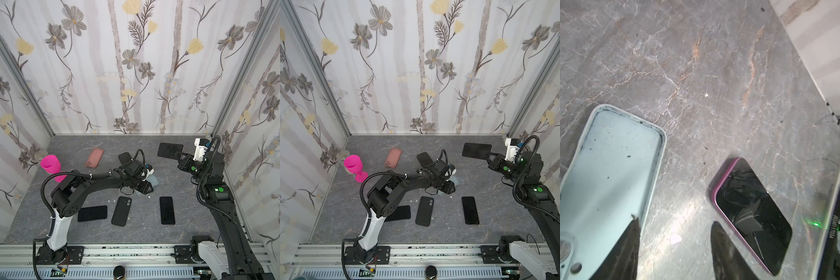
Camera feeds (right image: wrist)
In the real scene, the pale blue-green phone case located at <607, 184> and the spot at pixel <627, 156> are separated by 3 cm, point to point.
Measured from the camera, the pale blue-green phone case located at <607, 184> is 13 cm away.
Along the optical axis, the spot at pixel <809, 61> is offset behind the spot at pixel <599, 38> by 32 cm.
For the spot at pixel <615, 24> versus the spot at pixel <759, 242>, the deeper object is the spot at pixel <759, 242>.
The spot at pixel <677, 45> appears at a camera distance of 20 cm.
The estimated depth of the spot at pixel <627, 156> from the camera is 14 cm.
In the real scene, the spot at pixel <677, 45> and the spot at pixel <759, 242> are separated by 26 cm, point to point.
Measured point to point, the spot at pixel <809, 61> and the spot at pixel <615, 24> are 49 cm apart.
